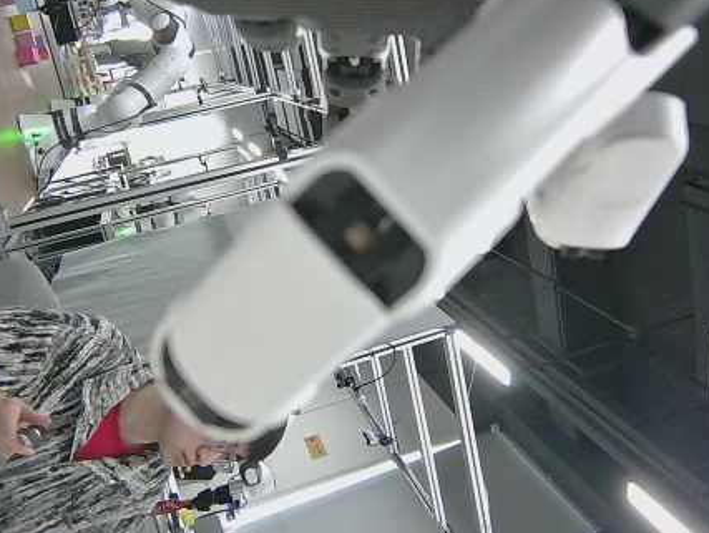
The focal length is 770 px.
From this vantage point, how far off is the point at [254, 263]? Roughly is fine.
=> 3 inches
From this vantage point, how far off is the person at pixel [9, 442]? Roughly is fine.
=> 48 inches
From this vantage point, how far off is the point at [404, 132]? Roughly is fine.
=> 3 inches
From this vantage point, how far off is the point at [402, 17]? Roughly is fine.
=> 4 inches
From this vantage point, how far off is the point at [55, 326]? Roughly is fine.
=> 57 inches
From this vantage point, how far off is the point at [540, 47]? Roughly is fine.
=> 3 inches
